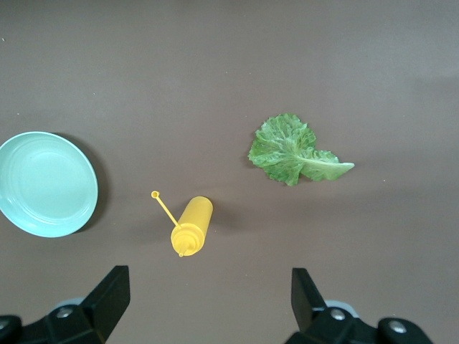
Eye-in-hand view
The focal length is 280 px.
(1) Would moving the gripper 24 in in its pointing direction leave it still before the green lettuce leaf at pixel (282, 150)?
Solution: no
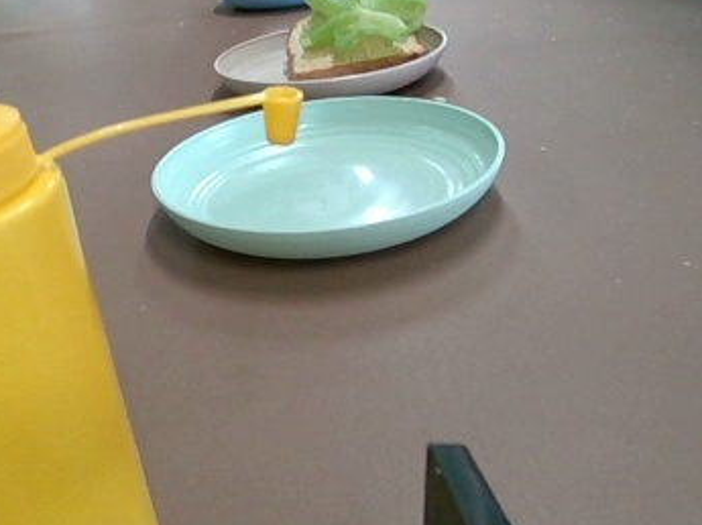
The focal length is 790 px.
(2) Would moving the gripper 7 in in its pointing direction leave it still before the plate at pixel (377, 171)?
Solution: yes
